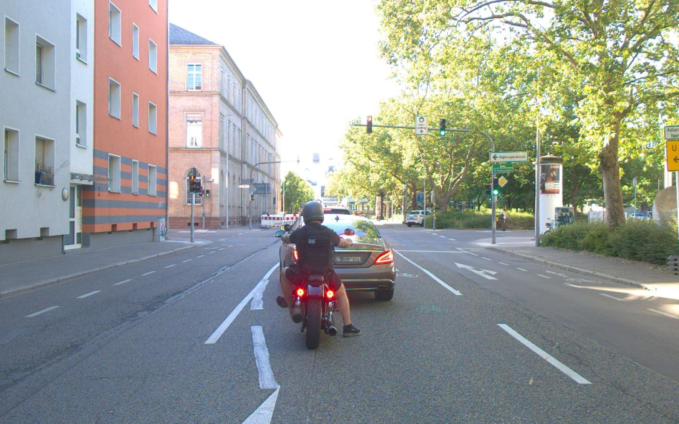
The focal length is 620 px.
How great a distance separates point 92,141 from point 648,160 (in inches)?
872

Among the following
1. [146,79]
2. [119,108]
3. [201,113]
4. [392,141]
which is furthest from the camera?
[392,141]

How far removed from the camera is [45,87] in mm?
18678

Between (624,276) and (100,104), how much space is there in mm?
17931

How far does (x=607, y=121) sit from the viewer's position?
69.0 ft

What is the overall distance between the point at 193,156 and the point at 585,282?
126 ft

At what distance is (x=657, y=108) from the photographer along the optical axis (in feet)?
72.2

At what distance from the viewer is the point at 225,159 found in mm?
51358

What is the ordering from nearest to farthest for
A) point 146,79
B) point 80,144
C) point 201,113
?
point 80,144 < point 146,79 < point 201,113

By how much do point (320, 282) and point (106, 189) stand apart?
714 inches

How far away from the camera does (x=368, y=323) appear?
8374mm

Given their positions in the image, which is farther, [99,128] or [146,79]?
[146,79]

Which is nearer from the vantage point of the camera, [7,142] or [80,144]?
[7,142]

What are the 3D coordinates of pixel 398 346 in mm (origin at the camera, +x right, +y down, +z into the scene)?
(674, 1456, 7032)

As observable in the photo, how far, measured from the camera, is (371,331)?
784 cm

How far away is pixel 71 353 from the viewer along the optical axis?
22.9 ft

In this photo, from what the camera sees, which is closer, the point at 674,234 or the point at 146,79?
the point at 674,234

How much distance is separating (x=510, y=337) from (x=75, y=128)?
17129 mm

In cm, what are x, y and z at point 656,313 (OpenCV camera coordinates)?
(504, 154, 978)

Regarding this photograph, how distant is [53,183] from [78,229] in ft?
11.0

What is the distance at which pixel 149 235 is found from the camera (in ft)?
94.9

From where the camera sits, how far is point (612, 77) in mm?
20900

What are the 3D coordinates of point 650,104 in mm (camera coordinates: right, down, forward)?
(10459, -3453, 20672)
